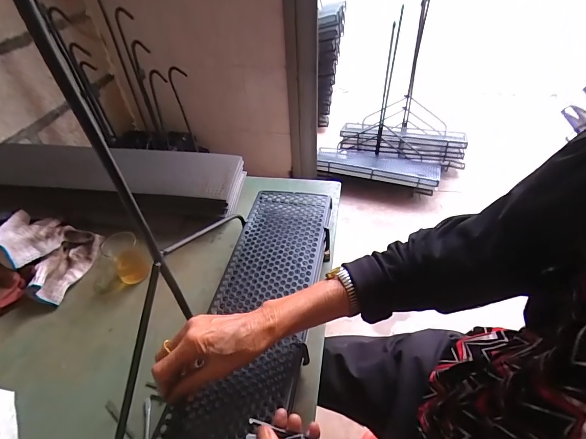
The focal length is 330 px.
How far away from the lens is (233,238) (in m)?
0.683

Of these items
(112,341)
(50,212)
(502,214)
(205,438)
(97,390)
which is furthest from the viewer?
(50,212)

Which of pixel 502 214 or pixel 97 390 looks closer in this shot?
pixel 502 214

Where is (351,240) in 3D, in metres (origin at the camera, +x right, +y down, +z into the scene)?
(0.273, 0.098, 1.524)

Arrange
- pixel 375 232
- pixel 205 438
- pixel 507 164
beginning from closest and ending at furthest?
pixel 205 438
pixel 375 232
pixel 507 164

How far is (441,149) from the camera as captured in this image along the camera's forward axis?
1.585m

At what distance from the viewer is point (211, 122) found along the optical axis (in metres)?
1.637

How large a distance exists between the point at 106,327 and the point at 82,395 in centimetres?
10.7

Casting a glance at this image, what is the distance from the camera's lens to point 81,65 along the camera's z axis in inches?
44.19

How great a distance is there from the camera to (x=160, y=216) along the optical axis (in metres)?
0.681

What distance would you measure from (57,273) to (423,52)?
62.50 inches

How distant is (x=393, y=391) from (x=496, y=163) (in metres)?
1.573

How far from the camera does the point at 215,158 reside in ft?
2.387

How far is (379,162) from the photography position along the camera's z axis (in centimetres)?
160.9

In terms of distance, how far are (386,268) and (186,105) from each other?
1378 millimetres

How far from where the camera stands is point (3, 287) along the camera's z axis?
0.588m

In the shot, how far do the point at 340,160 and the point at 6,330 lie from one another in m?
1.475

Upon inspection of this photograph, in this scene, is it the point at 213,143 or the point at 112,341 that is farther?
the point at 213,143

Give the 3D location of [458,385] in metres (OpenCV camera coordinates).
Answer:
(0.199, 0.199, 0.395)

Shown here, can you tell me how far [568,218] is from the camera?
0.227 meters

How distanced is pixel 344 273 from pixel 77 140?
1537mm

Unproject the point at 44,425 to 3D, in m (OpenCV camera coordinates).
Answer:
(-0.333, 0.276, 0.441)
